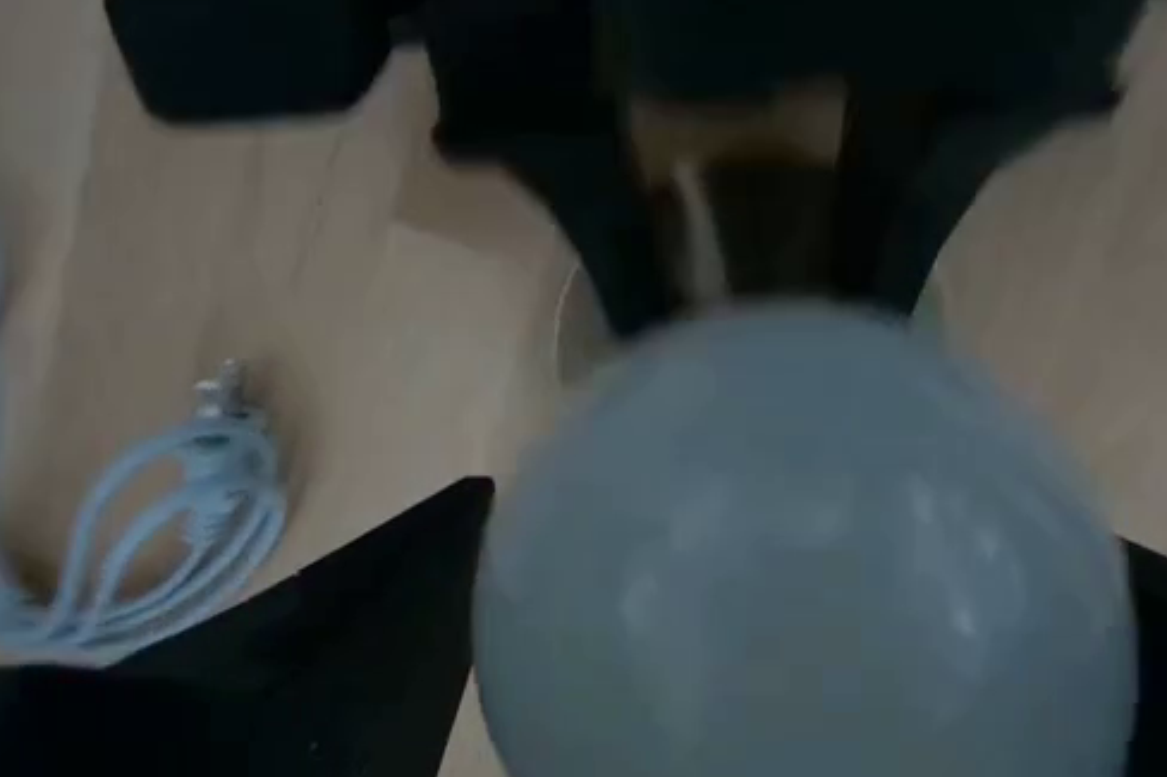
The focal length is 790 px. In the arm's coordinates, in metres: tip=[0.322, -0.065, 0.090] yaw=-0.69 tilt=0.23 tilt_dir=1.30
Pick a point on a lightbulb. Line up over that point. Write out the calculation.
Lightbulb: pixel (804, 551)
Where the gripper would land: (712, 504)
Offset right in the picture ≈ 0.008 m
Offset up in the picture ≈ 0.011 m (measured parallel to the ground, though from here the point appears below the landing spot)
Picture right, in the arm's axes = (cos(yaw), sin(yaw)) = (cos(-0.69), sin(-0.69)) = (0.771, -0.637)
Picture up, in the arm's axes = (-sin(yaw), cos(yaw)) = (0.637, 0.771)
Move = offset right × picture right + offset up × picture up = 0.008 × (0.771, -0.637) + 0.011 × (0.637, 0.771) = (0.013, 0.003) m
Target = tip + move = (0.322, -0.065) + (0.013, 0.003) = (0.335, -0.062) m
Distance to move = √(0.013² + 0.003²) = 0.013 m
Lined up already (within 0.02 m)? 0.013 < 0.02, so yes
